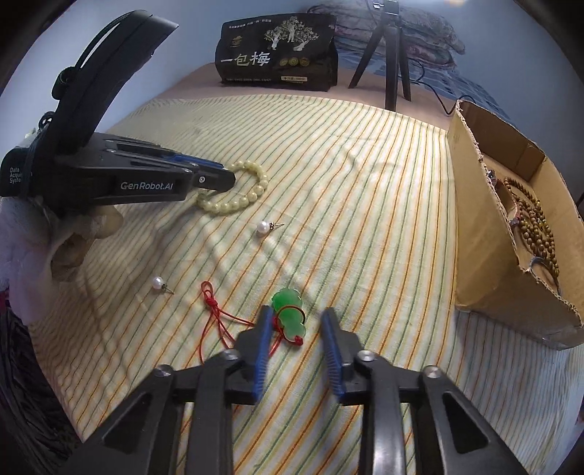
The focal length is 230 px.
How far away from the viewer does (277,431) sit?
89 mm

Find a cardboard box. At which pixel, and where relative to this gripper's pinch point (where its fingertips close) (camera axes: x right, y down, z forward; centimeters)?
(475, 219), offset (11.4, -5.8, -2.2)

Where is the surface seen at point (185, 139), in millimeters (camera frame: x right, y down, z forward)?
(-134, -142, 231)

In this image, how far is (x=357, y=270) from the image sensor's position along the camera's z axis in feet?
0.44

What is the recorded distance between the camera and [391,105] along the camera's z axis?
255 mm

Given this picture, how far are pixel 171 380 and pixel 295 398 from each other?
0.215 ft

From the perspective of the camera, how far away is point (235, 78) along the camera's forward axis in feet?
1.07

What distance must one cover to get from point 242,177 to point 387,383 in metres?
0.18

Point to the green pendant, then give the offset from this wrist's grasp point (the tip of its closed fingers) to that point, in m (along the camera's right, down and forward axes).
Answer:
(289, 314), offset (-0.003, -0.003, -0.009)

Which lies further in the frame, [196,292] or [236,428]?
[196,292]

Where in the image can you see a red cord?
(211, 301)

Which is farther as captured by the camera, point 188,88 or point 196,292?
point 188,88

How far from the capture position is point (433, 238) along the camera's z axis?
141mm

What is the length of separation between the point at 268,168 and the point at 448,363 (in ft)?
0.66

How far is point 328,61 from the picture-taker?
257 mm

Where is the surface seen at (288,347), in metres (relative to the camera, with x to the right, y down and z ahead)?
(-0.003, 0.050, 0.113)

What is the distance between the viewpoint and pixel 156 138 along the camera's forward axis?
0.25 meters

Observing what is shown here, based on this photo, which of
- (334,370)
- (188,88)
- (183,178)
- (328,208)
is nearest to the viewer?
(334,370)

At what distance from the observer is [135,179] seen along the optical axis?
0.08 m

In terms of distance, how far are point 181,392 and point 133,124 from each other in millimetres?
471
